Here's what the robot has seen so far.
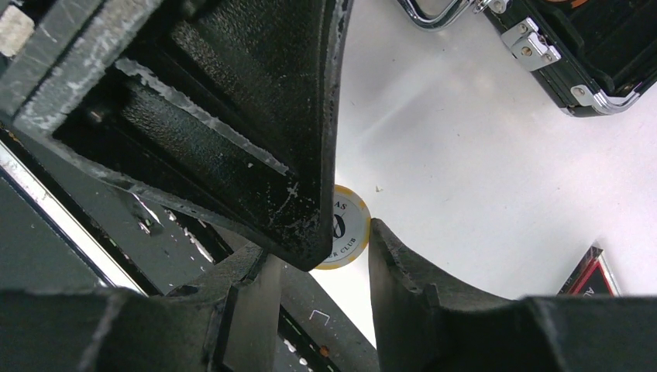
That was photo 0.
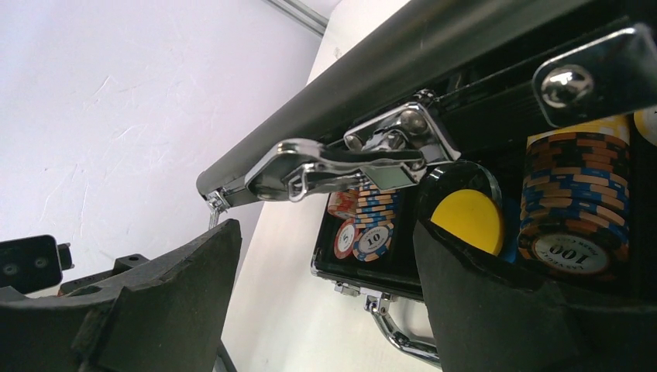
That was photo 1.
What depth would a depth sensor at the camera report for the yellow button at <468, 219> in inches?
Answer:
around 7.4in
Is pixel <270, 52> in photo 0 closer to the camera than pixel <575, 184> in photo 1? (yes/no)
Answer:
yes
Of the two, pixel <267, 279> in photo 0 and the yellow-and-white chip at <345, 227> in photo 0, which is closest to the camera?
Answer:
pixel <267, 279> in photo 0
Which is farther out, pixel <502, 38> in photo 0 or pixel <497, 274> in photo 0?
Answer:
pixel <497, 274> in photo 0
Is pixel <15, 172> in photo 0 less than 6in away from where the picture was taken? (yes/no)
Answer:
no
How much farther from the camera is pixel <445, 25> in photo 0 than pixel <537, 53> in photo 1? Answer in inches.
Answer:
4.3in
